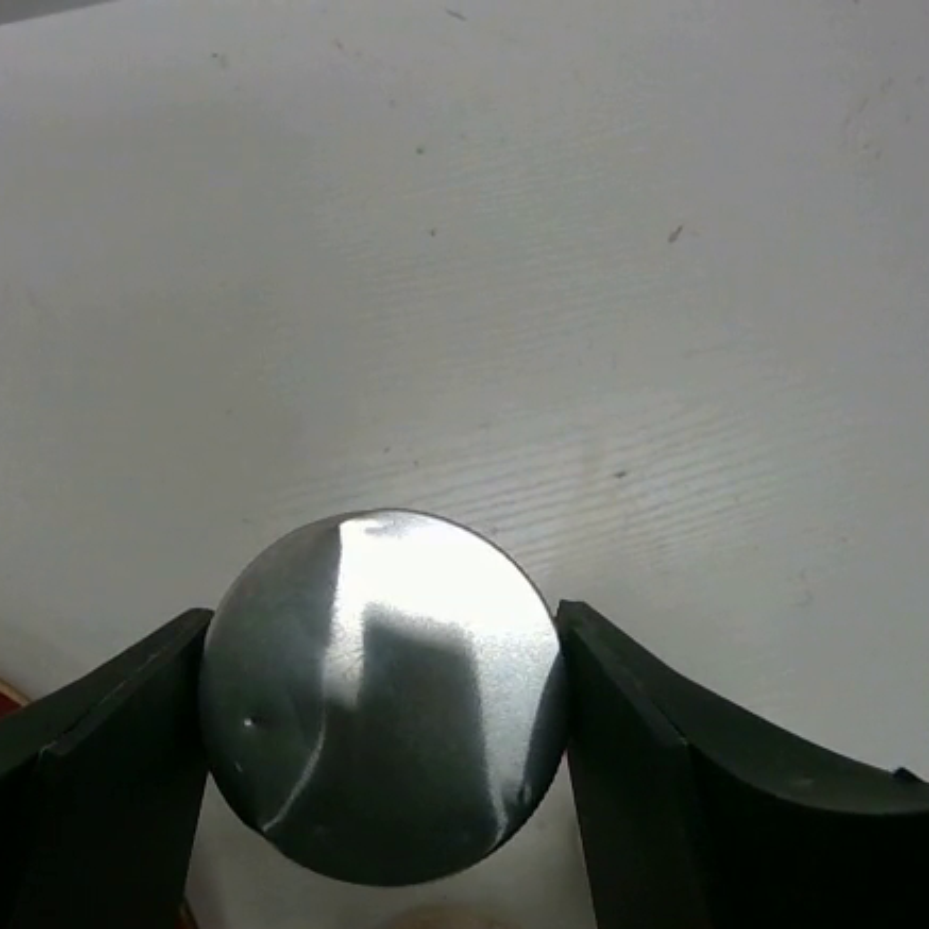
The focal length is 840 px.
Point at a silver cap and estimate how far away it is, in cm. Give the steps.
Pixel: (385, 728)
Edges: (382, 511), (382, 883)
Apparent size = 883 − 511 = 372 px
True size ≈ 5.2 cm
Depth = focal length × true size / apparent size = 840 × 5.2 / 372 = 11.7 cm
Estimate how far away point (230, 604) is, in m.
0.123
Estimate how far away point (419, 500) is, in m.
0.284
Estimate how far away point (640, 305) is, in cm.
29.6
